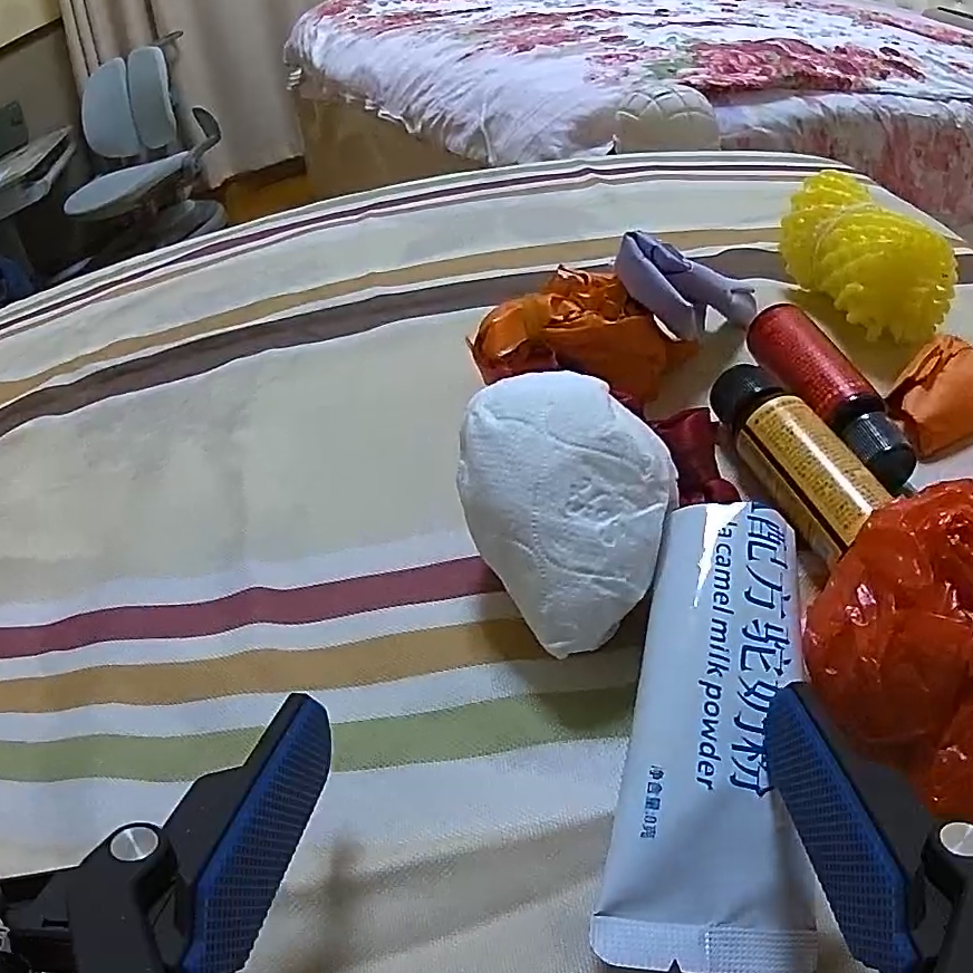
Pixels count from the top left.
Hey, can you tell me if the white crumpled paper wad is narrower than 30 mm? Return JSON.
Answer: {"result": false}
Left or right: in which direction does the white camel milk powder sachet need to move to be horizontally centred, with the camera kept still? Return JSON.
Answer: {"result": "left"}
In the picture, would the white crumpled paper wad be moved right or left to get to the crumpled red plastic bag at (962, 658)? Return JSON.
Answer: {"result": "right"}
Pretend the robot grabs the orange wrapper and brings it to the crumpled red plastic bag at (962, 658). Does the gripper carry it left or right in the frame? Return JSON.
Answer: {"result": "right"}
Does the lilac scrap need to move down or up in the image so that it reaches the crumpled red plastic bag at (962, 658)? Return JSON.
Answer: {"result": "down"}
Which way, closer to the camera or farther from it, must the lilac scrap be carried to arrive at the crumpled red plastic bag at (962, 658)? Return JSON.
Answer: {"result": "closer"}
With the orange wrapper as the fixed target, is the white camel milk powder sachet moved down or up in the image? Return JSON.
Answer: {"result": "up"}
